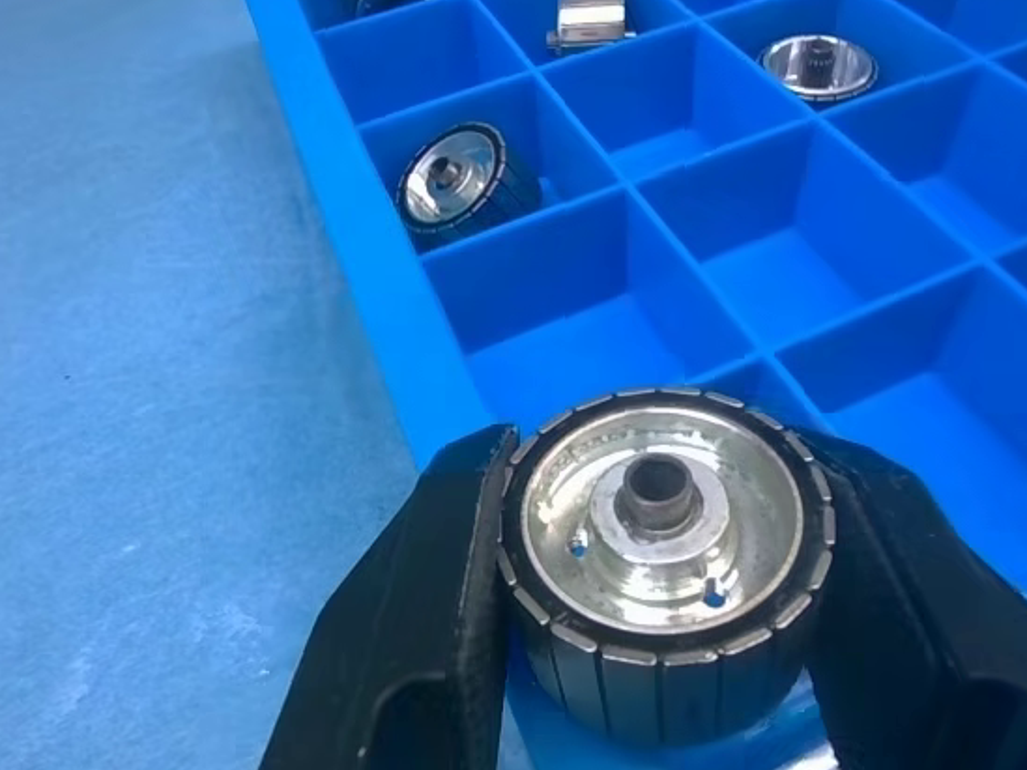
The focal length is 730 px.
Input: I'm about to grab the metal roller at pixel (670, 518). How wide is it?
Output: 31 millimeters.
